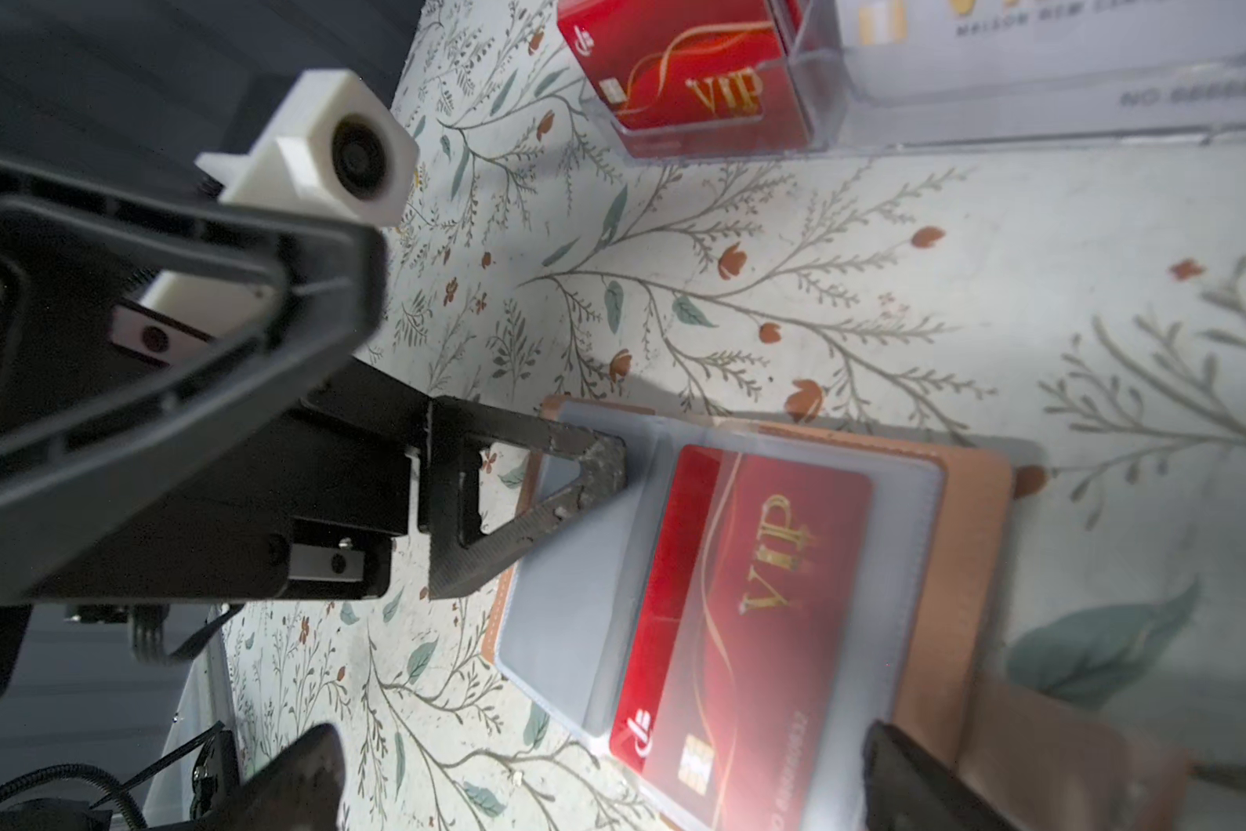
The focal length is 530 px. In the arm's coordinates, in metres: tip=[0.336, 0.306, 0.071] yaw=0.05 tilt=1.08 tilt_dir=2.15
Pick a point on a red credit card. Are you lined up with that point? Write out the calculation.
Red credit card: pixel (745, 607)
Spot straight below the gripper: (739, 737)
Error right in the picture ≈ 0.006 m
Error up in the picture ≈ 0.028 m
Picture right, in the arm's axes = (cos(yaw), sin(yaw)) = (cos(0.05), sin(0.05)) = (0.999, 0.050)
Picture up, in the arm's axes = (-sin(yaw), cos(yaw)) = (-0.050, 0.999)
Move = error right × picture right + error up × picture up = 0.006 × (0.999, 0.050) + 0.028 × (-0.050, 0.999) = (0.005, 0.028) m
Goal = tip + move = (0.336, 0.306) + (0.005, 0.028) = (0.341, 0.334) m
Distance to move = √(0.005² + 0.028²) = 0.028 m
Lined up (within 0.02 m)? 0.028 ≥ 0.02, so no
